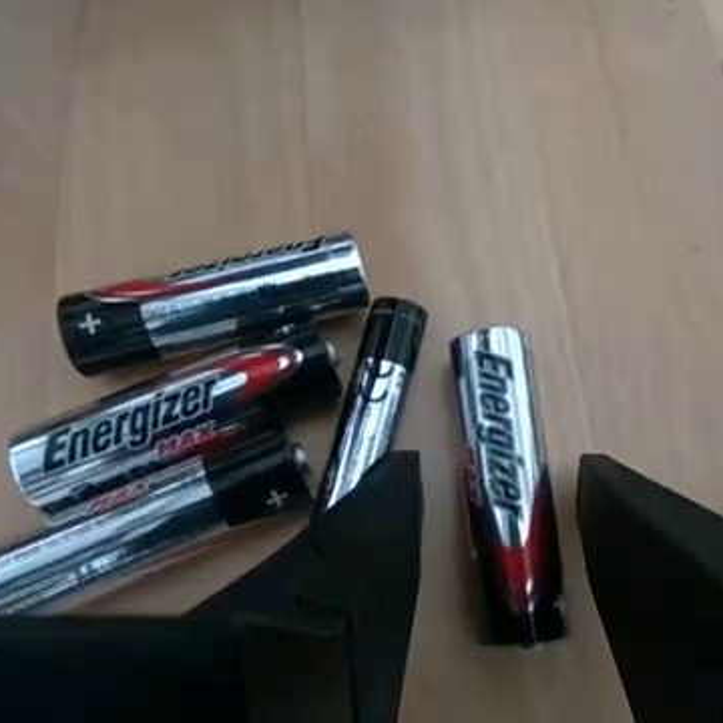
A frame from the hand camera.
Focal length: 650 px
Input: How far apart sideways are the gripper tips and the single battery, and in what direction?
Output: 0.1 centimetres left
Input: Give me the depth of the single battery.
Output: 10.2 centimetres
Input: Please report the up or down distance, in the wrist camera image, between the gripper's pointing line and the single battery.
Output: 0.4 centimetres up
